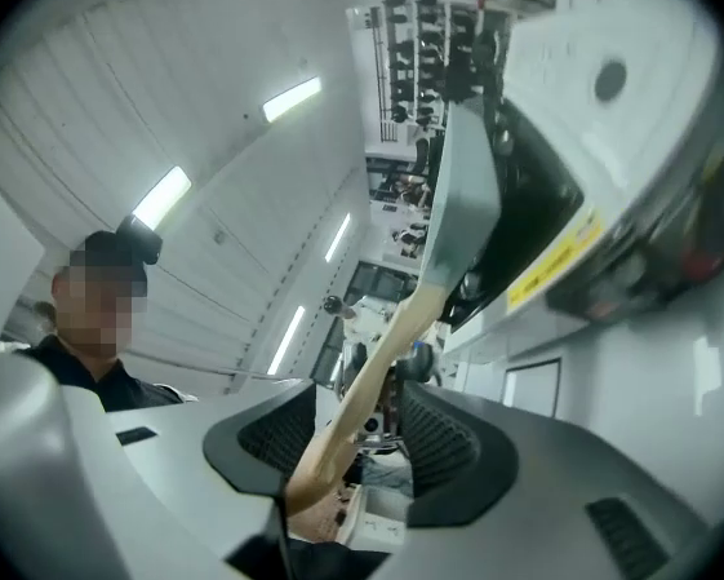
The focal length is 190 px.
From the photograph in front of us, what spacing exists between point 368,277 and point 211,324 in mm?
3184

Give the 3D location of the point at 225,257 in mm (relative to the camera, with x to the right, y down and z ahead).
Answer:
(-1594, -372, 1985)

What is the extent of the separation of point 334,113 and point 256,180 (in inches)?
87.62

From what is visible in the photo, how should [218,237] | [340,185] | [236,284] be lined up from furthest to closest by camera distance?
[340,185] → [236,284] → [218,237]

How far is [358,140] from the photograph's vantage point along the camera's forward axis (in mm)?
4004

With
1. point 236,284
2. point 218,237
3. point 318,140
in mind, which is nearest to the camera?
point 218,237

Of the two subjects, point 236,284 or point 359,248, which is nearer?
point 236,284

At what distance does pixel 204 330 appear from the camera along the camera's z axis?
1930 mm

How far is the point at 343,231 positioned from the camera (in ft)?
14.426

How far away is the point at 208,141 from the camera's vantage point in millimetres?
1287

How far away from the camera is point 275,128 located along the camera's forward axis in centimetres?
171.8

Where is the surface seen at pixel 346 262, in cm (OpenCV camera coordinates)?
(-36.0, -62.9, 446.7)

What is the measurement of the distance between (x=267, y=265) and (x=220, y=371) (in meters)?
1.686

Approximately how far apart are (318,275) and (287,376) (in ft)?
7.449

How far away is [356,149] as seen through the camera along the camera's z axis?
4.133 metres

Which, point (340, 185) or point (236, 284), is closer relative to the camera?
point (236, 284)

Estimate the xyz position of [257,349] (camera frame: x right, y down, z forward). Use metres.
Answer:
(-1.617, 0.923, 2.745)

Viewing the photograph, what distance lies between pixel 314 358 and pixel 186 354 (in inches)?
106.15

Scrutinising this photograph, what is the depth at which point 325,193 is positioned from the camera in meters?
3.595

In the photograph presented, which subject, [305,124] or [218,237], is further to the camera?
[305,124]

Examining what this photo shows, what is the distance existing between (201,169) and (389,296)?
3797 millimetres

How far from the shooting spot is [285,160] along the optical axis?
7.696ft

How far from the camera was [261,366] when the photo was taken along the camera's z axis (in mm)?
2881
